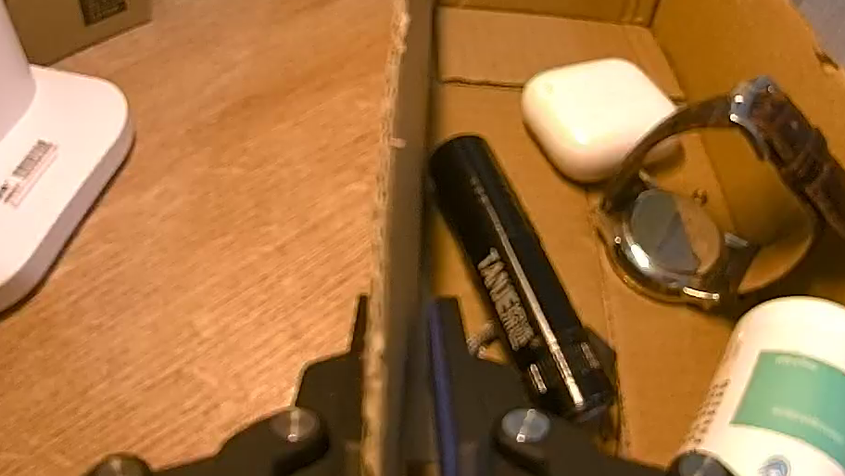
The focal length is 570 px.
Question: Suppose the camera were aimed squarely at the wristwatch. Which way, right or left, should it pan to center the black tube?
Answer: Left.

Question: If the black tube were mistakenly moved to exactly where the wristwatch is, would it shift to the right or left?
Answer: Right.

